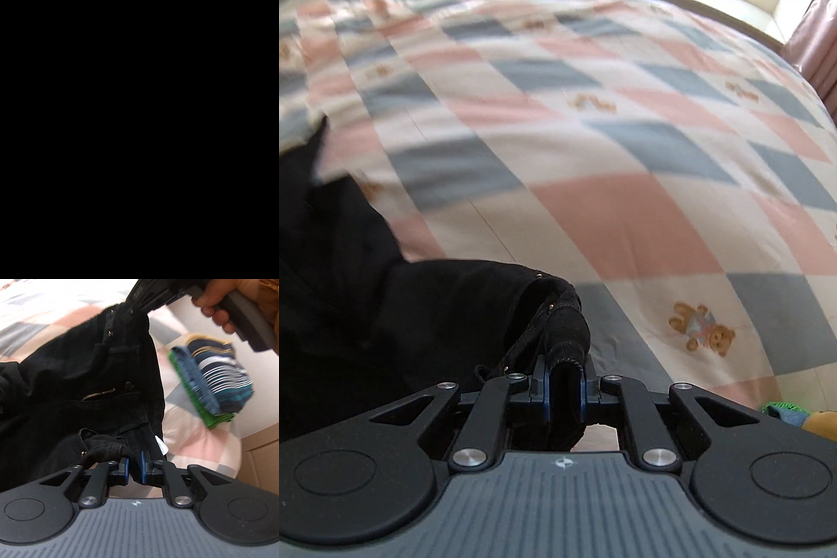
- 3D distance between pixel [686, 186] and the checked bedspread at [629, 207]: 7.6cm.
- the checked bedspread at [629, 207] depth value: 33.2cm.
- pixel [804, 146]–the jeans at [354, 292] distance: 72.4cm.
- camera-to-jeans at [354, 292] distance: 21.6cm.
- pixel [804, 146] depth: 44.6cm.
